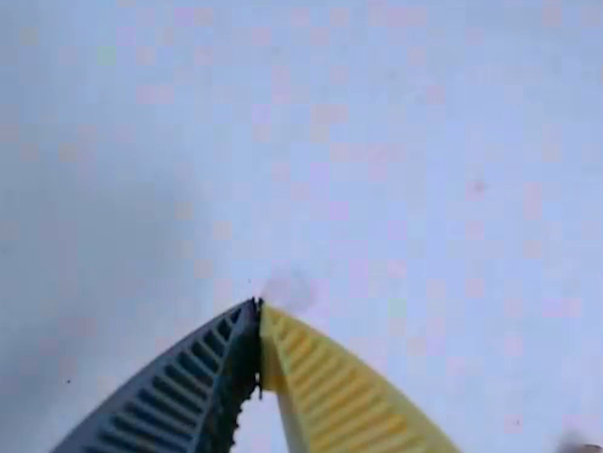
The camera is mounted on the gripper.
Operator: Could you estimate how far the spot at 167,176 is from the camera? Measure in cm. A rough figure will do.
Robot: Estimated at 19cm.
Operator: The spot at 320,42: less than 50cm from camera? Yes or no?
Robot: Yes.
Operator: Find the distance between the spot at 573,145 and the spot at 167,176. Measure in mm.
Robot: They're about 165mm apart.
